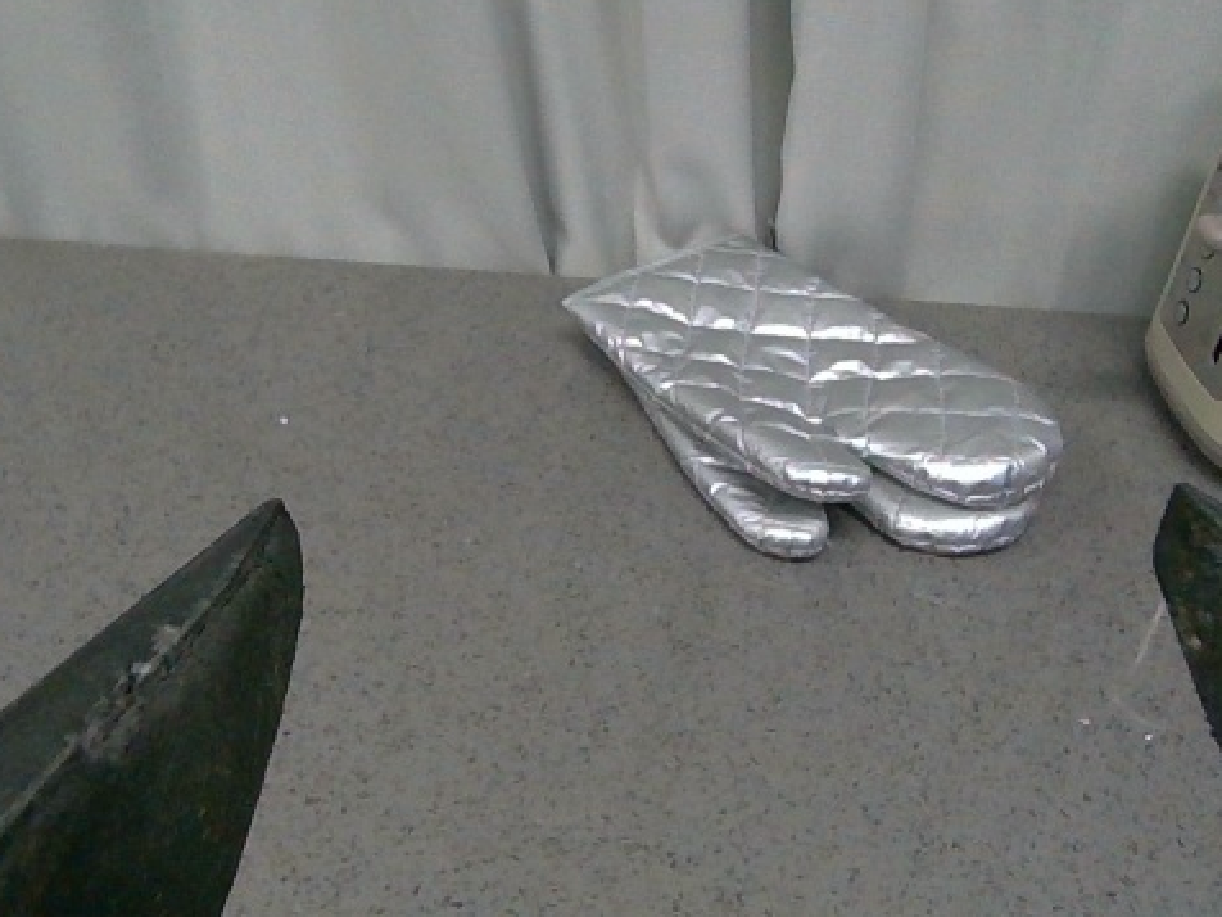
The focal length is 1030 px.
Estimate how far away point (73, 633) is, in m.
0.441
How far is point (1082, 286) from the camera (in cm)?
67.5
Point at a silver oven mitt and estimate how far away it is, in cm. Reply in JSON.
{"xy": [771, 366], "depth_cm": 56.9}
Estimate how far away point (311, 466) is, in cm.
54.0
